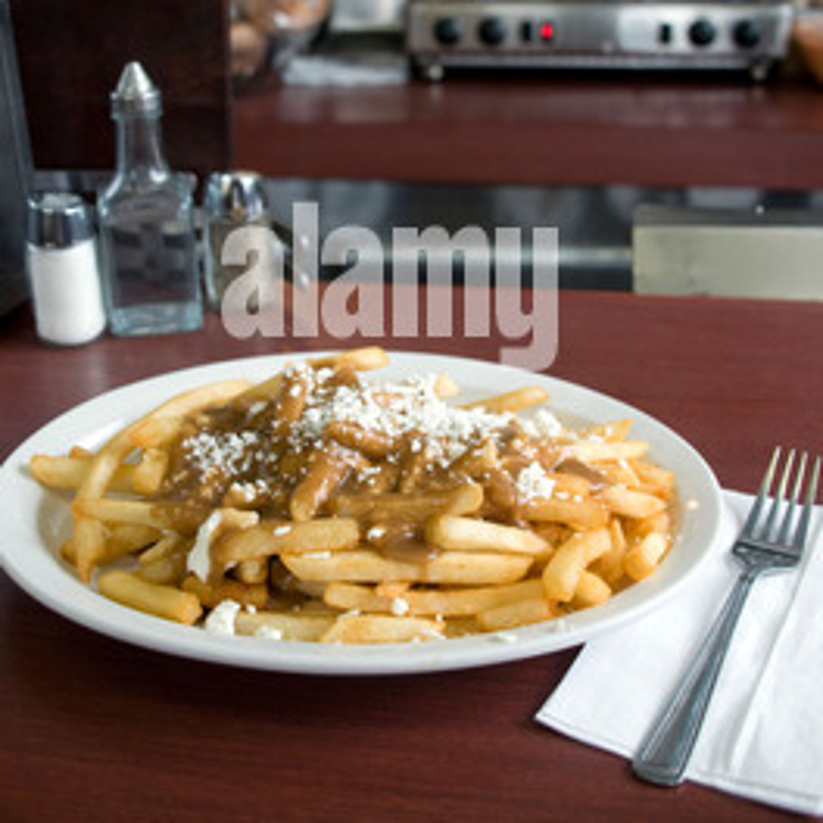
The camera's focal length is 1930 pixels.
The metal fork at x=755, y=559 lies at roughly 80.8cm from the camera.
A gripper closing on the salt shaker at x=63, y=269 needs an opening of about 3.6cm.
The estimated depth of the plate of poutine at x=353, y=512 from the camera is 77.5cm.
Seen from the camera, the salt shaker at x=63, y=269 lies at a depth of 101.8cm.
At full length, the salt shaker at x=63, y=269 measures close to 8.1cm.
